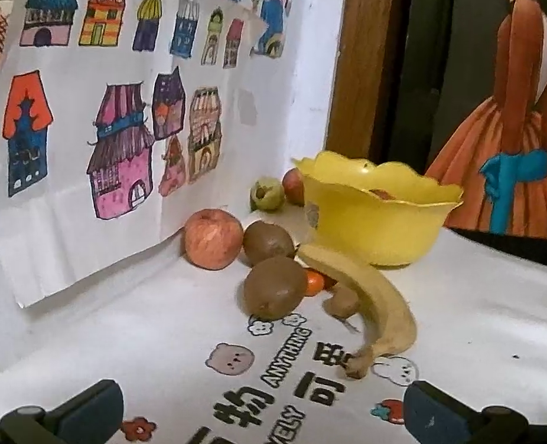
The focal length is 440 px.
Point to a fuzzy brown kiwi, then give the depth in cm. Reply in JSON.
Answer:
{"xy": [274, 285], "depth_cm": 37.7}

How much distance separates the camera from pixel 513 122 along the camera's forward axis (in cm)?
99.2

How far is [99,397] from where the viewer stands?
0.387 feet

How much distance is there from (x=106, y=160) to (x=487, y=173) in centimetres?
97.4

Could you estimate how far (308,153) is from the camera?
0.789 m

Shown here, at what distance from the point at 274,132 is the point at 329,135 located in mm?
109

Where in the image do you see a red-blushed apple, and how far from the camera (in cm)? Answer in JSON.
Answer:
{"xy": [212, 237], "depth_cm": 44.3}

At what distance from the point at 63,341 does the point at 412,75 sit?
2.871 ft

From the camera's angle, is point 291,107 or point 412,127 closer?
point 291,107

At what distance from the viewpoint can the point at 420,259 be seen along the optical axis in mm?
575

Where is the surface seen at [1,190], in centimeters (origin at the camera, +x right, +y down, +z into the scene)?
(-17.6, -2.6, 24.6)

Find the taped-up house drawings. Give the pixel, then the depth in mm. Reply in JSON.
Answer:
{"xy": [117, 146], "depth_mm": 349}

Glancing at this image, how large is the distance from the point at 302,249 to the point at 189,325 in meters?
0.139

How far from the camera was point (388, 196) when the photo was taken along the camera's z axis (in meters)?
0.585

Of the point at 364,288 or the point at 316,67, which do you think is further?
the point at 316,67

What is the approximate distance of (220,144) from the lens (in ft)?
1.735

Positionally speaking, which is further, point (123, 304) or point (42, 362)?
point (123, 304)

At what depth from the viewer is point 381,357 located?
1.156ft

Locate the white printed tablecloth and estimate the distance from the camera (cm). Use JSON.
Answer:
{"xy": [484, 317], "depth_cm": 44.1}

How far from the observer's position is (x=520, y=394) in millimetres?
315

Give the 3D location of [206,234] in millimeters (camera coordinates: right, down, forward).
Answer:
(-68, 13, 443)
